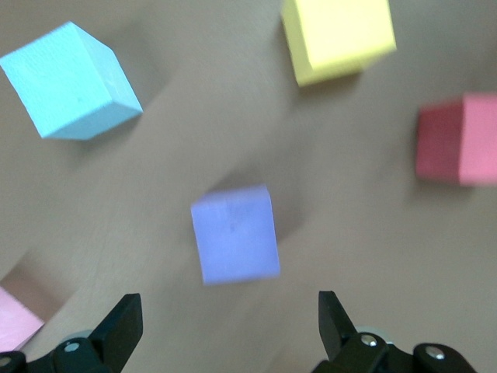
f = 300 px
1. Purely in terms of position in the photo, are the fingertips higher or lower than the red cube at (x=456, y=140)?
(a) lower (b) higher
a
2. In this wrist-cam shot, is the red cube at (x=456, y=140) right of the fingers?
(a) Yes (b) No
a
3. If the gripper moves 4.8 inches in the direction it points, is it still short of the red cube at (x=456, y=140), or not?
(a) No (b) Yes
a
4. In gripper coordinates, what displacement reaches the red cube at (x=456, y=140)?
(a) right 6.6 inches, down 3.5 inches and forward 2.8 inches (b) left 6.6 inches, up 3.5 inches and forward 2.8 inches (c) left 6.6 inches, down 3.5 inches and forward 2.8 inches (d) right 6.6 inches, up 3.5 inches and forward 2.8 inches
d
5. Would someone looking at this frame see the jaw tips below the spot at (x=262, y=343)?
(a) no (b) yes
a
